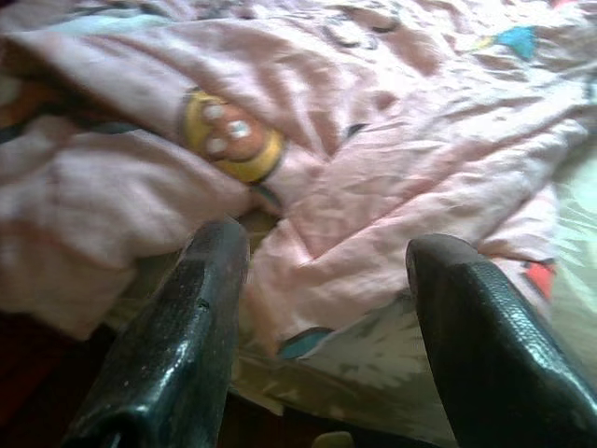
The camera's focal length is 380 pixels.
| range to the point at (159, 300) | 6.4 cm. |
| measured distance the point at (346, 262) to the point at (84, 181) | 16.0 cm. |
| farthest of the point at (304, 392) and the point at (263, 270) | The point at (304, 392). |
| viewer distance to the point at (19, 63) | 23.0 cm. |
| camera range to the point at (346, 262) | 22.1 cm. |
| the point at (263, 270) → the point at (171, 207) length | 6.8 cm. |
| camera range to the point at (171, 207) | 22.9 cm. |
